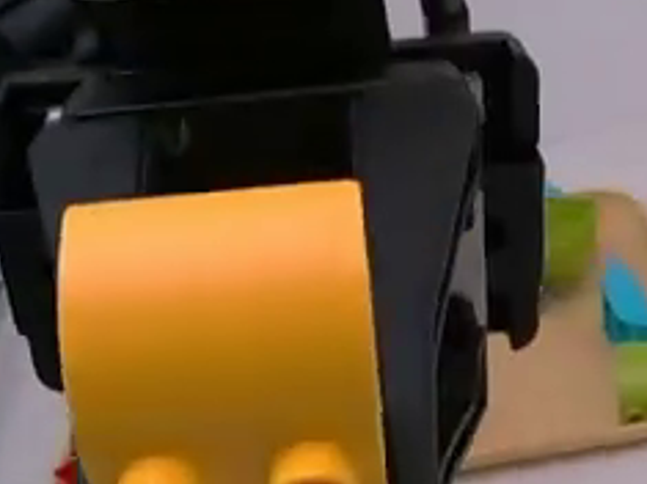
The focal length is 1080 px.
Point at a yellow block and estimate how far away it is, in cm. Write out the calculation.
Position in the image: (216, 312)
Opposite edges: (72, 420), (379, 393)
Apparent span = sqrt((379 - 72)**2 + (420 - 393)**2) = 308 px
Physical span ~ 3.1 cm
Distance from the camera = focal length * physical span / apparent span = 1080 * 3.1 / 308 = 10.9 cm
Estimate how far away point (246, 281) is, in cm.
10.8
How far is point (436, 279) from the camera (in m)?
0.150
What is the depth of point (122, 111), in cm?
18.4
